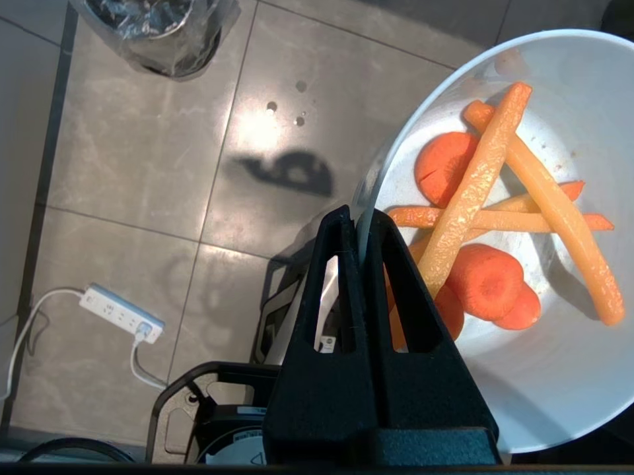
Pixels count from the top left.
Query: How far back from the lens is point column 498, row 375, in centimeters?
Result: 17.1 cm
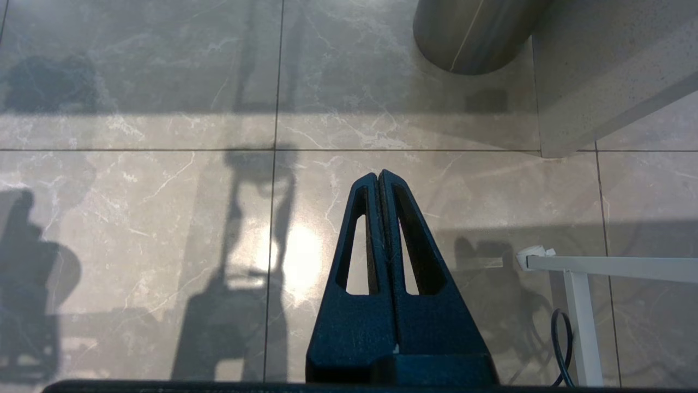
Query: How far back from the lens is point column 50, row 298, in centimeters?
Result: 63.4 cm
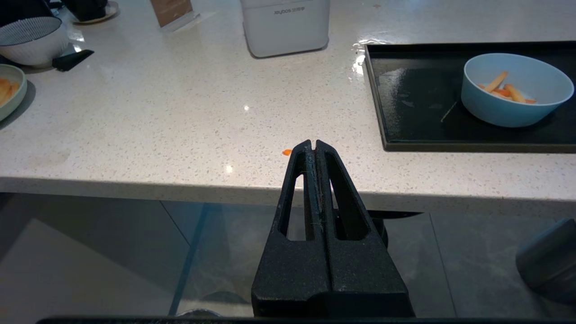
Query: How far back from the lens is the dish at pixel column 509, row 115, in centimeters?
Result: 36.5 cm
